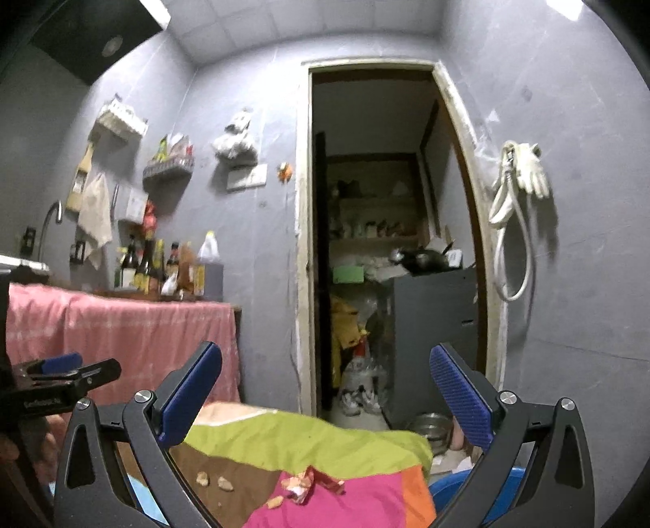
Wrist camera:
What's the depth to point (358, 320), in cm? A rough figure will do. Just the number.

190

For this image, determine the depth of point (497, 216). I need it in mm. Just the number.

658

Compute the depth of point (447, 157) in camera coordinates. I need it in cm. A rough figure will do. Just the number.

141

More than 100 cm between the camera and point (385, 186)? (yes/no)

Yes

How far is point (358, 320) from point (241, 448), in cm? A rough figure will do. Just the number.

163

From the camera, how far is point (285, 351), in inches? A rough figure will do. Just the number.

32

